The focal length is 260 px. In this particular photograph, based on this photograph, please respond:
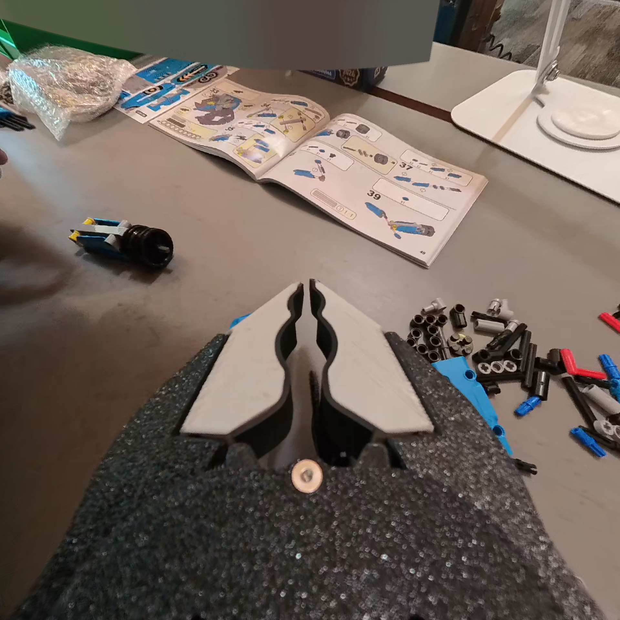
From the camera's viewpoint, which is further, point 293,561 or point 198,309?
point 198,309

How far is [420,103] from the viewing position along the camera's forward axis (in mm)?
315

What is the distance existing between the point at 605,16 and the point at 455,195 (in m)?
3.439

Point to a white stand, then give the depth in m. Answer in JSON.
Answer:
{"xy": [536, 110], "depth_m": 0.291}

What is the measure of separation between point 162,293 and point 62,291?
0.084 m

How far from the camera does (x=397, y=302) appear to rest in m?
0.195

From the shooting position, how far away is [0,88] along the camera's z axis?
1.128 feet

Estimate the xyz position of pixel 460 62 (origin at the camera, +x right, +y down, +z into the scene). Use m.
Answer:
(0.206, -0.339, 0.357)

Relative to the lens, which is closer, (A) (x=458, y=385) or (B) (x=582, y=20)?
(A) (x=458, y=385)

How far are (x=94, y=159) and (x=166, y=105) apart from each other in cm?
11.9

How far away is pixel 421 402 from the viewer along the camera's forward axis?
0.231 feet

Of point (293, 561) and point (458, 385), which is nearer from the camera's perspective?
point (293, 561)

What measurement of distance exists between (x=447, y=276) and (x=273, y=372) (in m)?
0.177

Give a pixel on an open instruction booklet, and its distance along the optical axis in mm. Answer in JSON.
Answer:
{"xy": [318, 160], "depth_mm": 252}

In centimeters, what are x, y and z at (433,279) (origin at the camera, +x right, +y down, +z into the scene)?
(9.6, -2.4, 20.2)

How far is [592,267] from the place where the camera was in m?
0.200

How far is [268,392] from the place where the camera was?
7.3cm

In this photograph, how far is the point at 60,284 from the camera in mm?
215

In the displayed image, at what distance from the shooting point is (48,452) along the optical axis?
0.516 feet
